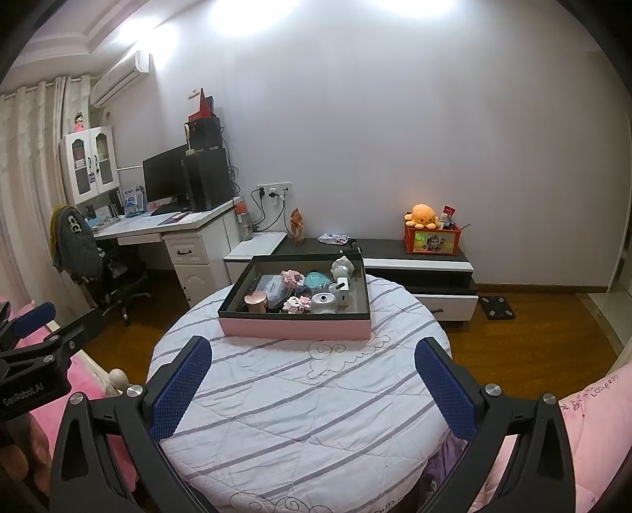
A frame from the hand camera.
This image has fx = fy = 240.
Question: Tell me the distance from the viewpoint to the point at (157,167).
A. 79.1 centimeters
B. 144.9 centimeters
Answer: B.

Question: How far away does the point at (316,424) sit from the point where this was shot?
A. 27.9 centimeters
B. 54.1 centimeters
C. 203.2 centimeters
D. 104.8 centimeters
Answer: A.

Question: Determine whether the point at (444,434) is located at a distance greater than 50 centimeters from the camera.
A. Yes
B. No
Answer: B.

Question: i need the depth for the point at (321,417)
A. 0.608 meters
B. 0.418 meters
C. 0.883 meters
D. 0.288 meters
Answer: D.

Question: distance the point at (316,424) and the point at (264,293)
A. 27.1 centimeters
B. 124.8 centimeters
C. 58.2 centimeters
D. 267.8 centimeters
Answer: A.

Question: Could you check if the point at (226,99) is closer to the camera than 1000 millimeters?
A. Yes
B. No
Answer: B.

